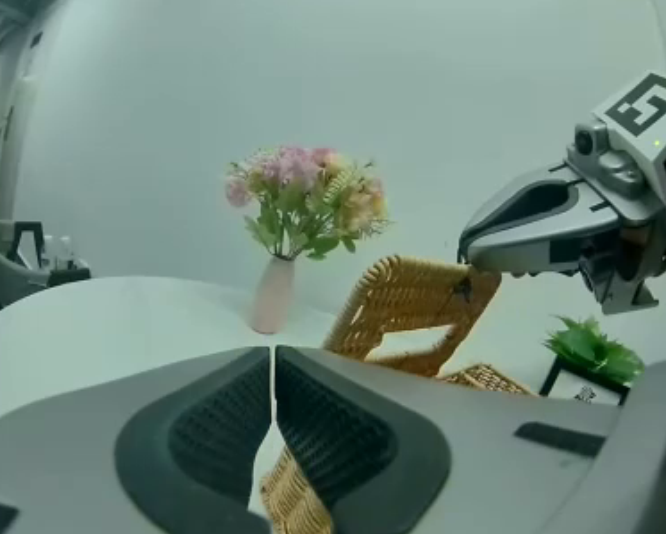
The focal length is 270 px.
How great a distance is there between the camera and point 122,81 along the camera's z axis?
70.6 centimetres

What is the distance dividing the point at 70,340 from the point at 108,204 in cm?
83.6

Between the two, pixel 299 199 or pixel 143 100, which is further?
pixel 143 100

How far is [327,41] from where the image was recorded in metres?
0.54

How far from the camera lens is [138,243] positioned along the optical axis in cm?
75.4

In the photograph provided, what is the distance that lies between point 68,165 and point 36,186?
0.50 m

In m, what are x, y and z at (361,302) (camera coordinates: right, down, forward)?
(0.015, 0.018, 0.143)

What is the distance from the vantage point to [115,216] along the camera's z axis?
774 mm

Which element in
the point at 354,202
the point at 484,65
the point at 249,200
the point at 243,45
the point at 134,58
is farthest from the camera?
the point at 134,58

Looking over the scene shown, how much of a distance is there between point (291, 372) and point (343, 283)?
1.681 feet

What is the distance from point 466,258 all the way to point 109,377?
0.35m

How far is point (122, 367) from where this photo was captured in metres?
0.24

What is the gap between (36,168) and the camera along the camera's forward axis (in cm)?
94.0

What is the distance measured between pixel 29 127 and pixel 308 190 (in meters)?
2.24

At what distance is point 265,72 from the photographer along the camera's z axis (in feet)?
1.91

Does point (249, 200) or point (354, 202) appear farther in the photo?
point (354, 202)

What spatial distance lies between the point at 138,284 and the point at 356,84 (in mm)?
629

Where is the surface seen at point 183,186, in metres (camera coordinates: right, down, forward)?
(-0.436, -0.229, 0.684)

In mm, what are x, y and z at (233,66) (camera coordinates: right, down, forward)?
(-267, -569, 599)

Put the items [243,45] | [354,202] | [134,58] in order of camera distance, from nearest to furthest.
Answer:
1. [354,202]
2. [243,45]
3. [134,58]

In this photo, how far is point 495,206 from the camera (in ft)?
0.66

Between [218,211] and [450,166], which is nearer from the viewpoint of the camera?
[450,166]

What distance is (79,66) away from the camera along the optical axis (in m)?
0.78
